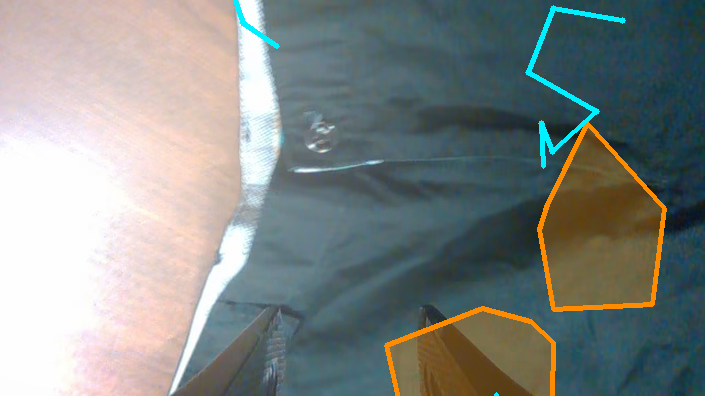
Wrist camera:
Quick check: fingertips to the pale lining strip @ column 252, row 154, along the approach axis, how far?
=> 11.2 cm
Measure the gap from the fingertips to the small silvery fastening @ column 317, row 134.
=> 11.9 cm
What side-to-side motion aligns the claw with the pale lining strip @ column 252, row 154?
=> left by 5.4 cm
